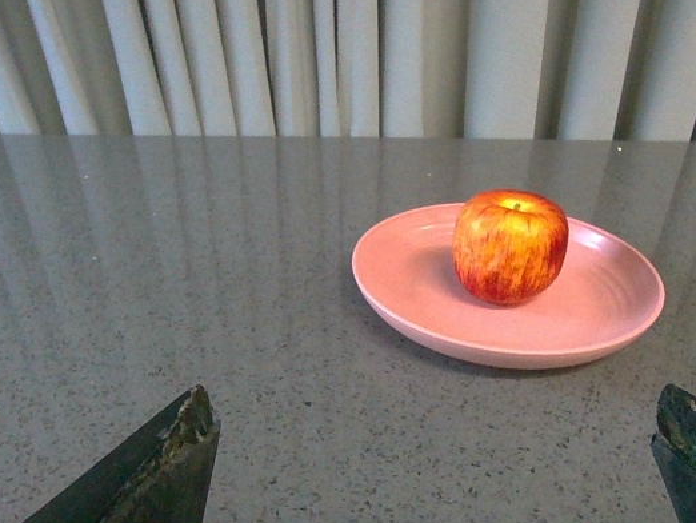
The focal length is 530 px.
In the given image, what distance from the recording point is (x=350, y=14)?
2.108ft

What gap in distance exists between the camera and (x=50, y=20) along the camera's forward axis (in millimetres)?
672

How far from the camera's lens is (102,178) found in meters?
0.590

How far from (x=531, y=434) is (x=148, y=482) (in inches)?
8.21

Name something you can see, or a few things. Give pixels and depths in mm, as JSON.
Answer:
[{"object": "plate", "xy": [406, 287], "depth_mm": 353}, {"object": "apple", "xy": [511, 246], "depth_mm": 297}]

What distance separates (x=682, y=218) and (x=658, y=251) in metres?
0.093

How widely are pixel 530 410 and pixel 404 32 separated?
0.529 m

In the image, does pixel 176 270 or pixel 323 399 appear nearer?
pixel 323 399

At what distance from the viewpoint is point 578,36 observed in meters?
0.663

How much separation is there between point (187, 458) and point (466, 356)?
0.204 m

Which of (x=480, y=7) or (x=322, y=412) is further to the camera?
(x=480, y=7)

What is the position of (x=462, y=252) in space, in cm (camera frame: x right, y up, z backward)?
(6.9, 0.5, -32.1)

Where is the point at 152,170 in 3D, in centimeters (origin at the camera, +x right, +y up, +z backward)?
(-21.8, 10.2, -61.0)

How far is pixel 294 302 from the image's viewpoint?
13.91 inches

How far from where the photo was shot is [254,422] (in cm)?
25.6

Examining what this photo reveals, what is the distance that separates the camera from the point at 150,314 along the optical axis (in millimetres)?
345

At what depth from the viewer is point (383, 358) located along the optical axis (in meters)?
0.297
